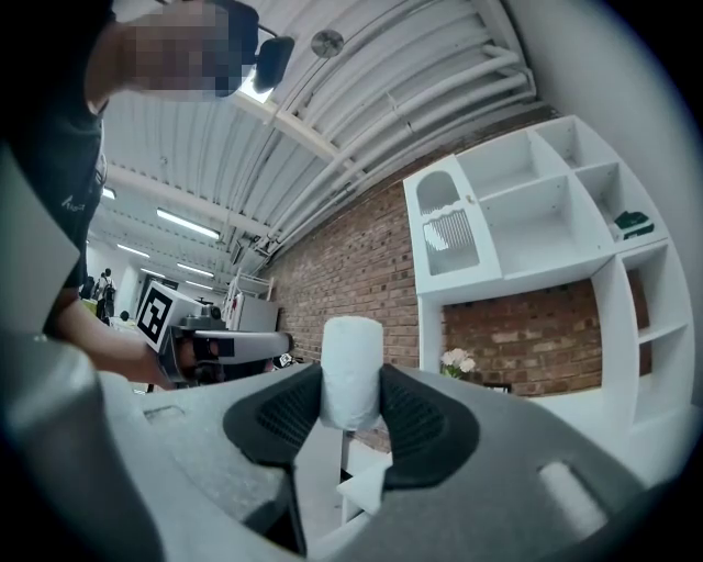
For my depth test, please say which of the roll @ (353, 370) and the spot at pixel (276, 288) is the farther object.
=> The spot at pixel (276, 288) is deeper.
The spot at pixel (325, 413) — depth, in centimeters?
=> That's 9.4 centimeters.
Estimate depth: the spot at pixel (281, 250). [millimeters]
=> The spot at pixel (281, 250) sits about 3252 millimeters away.
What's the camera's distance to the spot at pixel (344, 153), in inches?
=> Close to 50.7 inches.
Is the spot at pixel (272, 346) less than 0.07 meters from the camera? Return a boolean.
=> False
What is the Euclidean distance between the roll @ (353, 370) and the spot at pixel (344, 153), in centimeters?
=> Somewhere around 169.6 centimeters.
